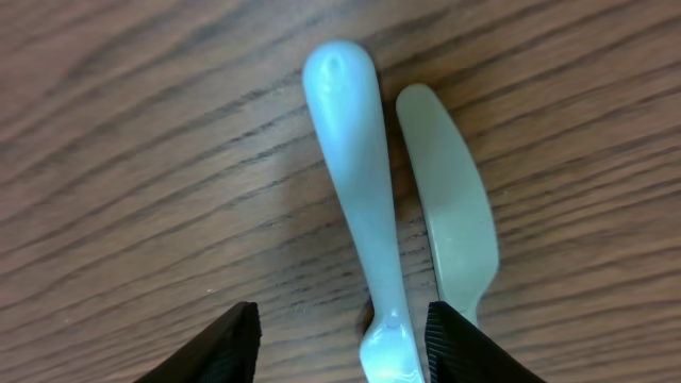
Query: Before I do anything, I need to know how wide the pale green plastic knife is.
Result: roughly 21 mm
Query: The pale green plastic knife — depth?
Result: Its depth is about 114 mm.
